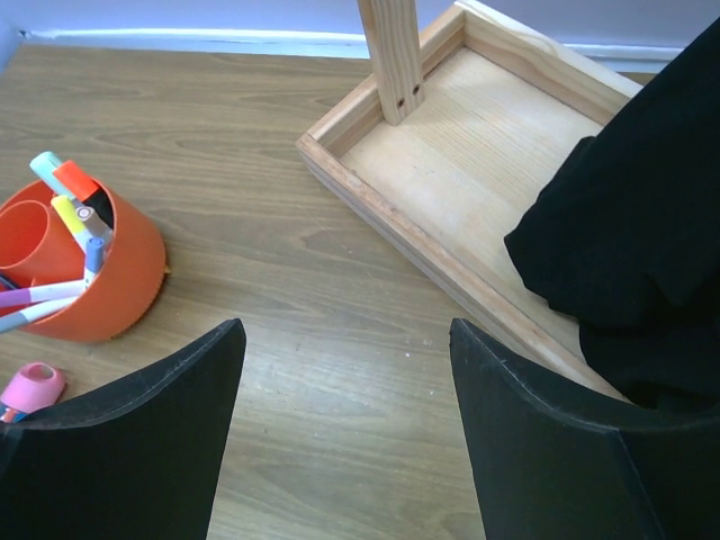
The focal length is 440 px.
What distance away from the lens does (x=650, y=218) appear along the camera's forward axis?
10.24 inches

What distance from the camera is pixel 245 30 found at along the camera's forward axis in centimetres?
57.9

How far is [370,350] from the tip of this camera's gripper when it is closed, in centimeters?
24.9

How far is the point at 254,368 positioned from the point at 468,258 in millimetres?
220

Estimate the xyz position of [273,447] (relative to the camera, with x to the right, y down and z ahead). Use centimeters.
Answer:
(-7.7, 15.1, 37.9)

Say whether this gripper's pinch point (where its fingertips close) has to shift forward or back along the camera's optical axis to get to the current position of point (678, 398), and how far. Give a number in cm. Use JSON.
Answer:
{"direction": "forward", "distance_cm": 8.3}

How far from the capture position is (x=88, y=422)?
0.07m

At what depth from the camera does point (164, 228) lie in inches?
19.09

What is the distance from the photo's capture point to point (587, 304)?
1.029 feet

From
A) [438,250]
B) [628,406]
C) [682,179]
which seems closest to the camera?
[628,406]

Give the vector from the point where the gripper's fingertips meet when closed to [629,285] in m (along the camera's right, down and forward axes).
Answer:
(0.172, -0.012, 0.124)

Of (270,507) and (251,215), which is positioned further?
(251,215)

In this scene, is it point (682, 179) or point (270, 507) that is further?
point (270, 507)

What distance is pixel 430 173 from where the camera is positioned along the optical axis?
0.44m

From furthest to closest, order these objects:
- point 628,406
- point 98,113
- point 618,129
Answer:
point 98,113, point 618,129, point 628,406

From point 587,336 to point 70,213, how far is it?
422mm

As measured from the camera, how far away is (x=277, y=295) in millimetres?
429

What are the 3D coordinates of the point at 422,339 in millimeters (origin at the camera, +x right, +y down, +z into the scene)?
(52, 58, 387)

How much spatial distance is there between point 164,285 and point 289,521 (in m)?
0.26

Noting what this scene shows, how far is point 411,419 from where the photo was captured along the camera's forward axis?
1.198 ft

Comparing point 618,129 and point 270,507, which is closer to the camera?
point 618,129

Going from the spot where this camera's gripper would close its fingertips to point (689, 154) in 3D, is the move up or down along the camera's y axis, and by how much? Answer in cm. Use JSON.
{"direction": "up", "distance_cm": 8.5}

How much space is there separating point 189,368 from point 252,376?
31.5 centimetres

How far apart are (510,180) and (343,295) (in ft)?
0.63

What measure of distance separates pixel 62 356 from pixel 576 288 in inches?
19.38

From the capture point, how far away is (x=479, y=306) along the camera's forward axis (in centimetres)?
34.4

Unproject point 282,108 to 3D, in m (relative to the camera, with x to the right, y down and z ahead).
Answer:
(-0.093, -0.191, 0.512)
